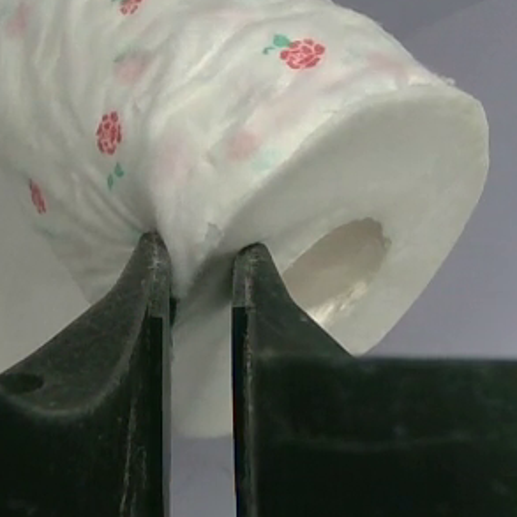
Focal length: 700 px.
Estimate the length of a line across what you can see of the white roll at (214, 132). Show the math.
Physical size ≈ 9.3 cm
Endpoints: (53, 245), (373, 22)
Size in the image = √((373 - 53)² + (245 - 22)²) = 390 px
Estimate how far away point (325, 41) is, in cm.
13.7
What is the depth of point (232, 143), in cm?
13.0
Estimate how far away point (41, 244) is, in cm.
31.7
